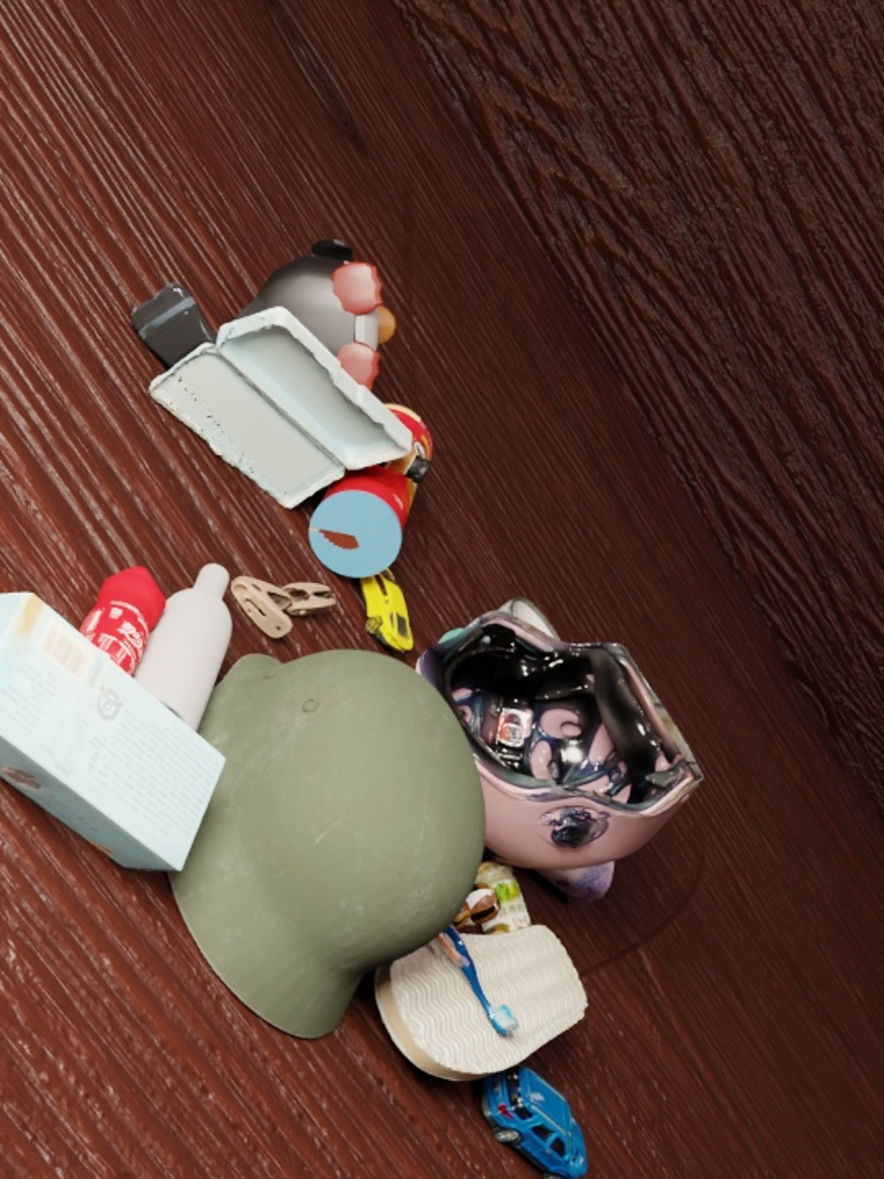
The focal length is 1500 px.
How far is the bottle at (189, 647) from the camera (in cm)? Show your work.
Opposite edges: (221, 565), (163, 704)
Real size across the view ≈ 9.9 cm
Size in pixels = √((221 - 163)² + (704 - 565)²) = 151 px
Distance = focal length · real size / size in pixels = 1500 · 9.9 / 151 = 98.3 cm
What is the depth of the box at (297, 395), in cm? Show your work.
Opposite edges: (222, 325), (369, 468)
Real size across the view ≈ 16.5 cm
Size in pixels = √((369 - 222)² + (468 - 325)²) = 205 px
Distance = focal length · real size / size in pixels = 1500 · 16.5 / 205 = 120.7 cm
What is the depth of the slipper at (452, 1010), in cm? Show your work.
Opposite edges: (394, 1045), (571, 958)
Real size across the view ≈ 14.5 cm
Size in pixels = √((571 - 394)² + (1045 - 958)²) = 197 px
Distance = focal length · real size / size in pixels = 1500 · 14.5 / 197 = 110.4 cm
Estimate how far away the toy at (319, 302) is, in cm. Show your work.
Opposite edges: (276, 269), (393, 337)
Real size across the view ≈ 13.0 cm
Size in pixels = √((393 - 276)² + (337 - 269)²) = 135 px
Distance = focal length · real size / size in pixels = 1500 · 13.0 / 135 = 144.4 cm
